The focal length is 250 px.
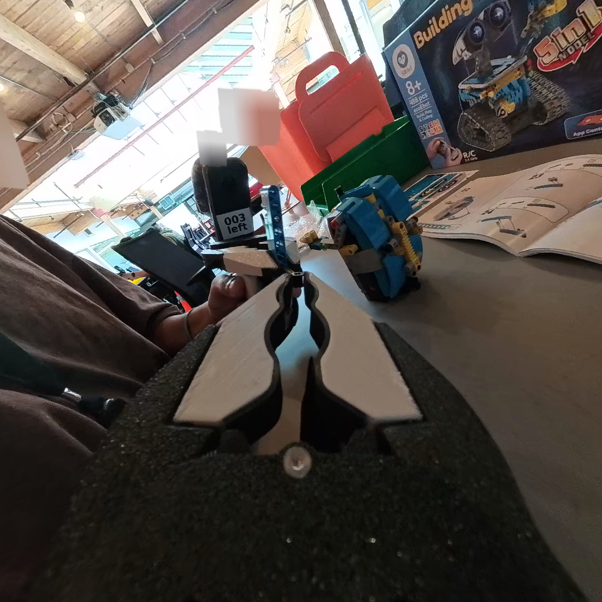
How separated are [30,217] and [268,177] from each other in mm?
6255

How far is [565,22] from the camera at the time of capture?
256 millimetres

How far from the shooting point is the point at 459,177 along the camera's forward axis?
1.386 feet

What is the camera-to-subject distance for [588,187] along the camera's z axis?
0.23 meters

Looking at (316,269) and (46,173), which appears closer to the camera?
(316,269)

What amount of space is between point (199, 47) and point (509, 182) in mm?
5663

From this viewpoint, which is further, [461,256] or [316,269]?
[316,269]

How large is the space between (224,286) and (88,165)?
6.60 m

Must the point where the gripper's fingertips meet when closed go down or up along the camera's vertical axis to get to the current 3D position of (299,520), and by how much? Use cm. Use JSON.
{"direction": "down", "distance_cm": 5.3}

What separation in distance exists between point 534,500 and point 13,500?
0.29 metres

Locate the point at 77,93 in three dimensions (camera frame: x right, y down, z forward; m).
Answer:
(-3.372, -3.126, 3.807)

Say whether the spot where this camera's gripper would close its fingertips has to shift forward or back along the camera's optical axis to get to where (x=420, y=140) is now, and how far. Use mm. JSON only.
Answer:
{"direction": "forward", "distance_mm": 374}

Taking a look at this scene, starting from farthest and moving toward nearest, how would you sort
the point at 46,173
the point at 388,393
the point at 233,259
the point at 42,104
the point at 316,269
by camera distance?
the point at 46,173 → the point at 42,104 → the point at 316,269 → the point at 233,259 → the point at 388,393

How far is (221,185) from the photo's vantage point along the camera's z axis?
264mm

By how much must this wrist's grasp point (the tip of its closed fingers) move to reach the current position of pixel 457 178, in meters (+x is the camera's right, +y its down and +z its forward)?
(0.264, -0.190, 0.272)

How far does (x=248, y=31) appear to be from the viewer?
15.191 ft

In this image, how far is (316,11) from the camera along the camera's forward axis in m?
4.14

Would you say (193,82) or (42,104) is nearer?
(42,104)

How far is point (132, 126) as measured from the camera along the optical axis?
4.06m

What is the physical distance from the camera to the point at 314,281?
122mm

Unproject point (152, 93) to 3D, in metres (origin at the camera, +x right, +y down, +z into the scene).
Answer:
(-2.462, -3.453, 4.198)

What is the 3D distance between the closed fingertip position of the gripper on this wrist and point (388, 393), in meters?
0.10

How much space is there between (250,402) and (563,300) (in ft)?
0.75

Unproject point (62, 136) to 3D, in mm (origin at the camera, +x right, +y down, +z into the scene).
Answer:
(-3850, -2659, 4083)

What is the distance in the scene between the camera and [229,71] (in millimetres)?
4999

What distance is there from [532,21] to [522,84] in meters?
0.06

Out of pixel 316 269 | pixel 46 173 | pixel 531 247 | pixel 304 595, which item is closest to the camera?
pixel 304 595
